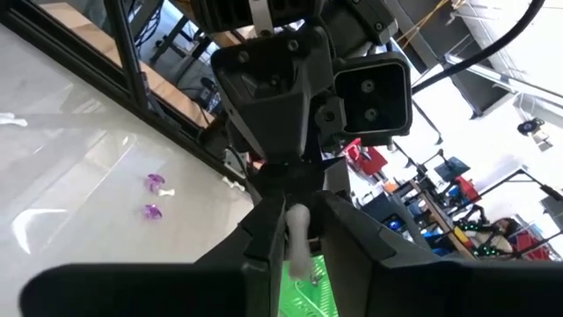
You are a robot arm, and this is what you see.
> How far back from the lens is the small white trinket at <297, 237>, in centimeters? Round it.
Approximately 10cm
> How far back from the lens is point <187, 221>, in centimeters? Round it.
Approximately 40cm
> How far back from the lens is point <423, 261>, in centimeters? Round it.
Approximately 6cm
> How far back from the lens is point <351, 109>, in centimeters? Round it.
Approximately 19cm
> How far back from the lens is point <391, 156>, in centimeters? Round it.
Approximately 459cm
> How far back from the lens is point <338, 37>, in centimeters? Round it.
Approximately 22cm
